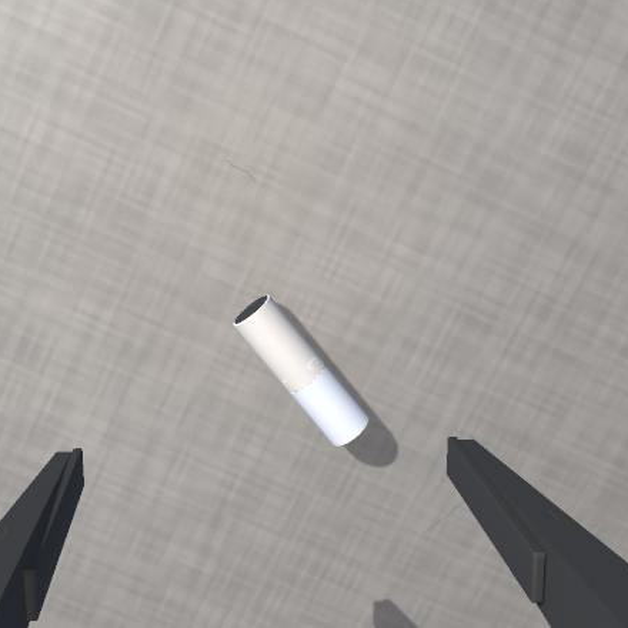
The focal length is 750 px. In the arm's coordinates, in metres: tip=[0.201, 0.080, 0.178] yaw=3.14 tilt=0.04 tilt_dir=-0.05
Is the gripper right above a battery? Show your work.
Battery: pixel (301, 371)
Going straight down, the gripper lands at: (258, 350)
Offset right in the picture ≈ 0.013 m
Offset up in the picture ≈ -0.002 m
Picture right, in the arm's axes = (cos(yaw), sin(yaw)) = (cos(3.14), sin(3.14)) = (-1.000, 0.002)
Picture up, in the arm's axes = (-sin(yaw), cos(yaw)) = (-0.002, -1.000)
Move = offset right × picture right + offset up × picture up = 0.013 × (-1.000, 0.002) + (-0.002) × (-0.002, -1.000) = (-0.013, 0.002) m
New position = tip + move = (0.201, 0.080) + (-0.013, 0.002) = (0.188, 0.082) m
Length of the move = √((-0.013)² + 0.002²) = 0.013 m
Lined up (within 0.02 m)? 0.013 < 0.02, so yes
